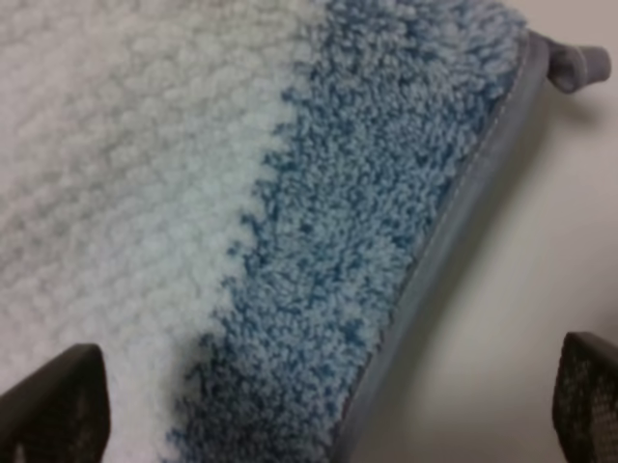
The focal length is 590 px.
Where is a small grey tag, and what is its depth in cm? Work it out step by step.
Position in the image: (578, 68)
Opposite edges: (569, 93), (578, 46)
Apparent span = √((578 - 569)² + (93 - 46)²) = 48 px
Actual span ≈ 1.2 cm
Distance = focal length × actual span / apparent span = 590 × 1.2 / 48 = 14.8 cm
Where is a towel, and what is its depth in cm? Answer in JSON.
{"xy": [463, 193], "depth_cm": 13.6}
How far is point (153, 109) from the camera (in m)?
0.139
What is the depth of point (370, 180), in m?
0.141
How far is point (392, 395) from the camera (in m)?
0.181
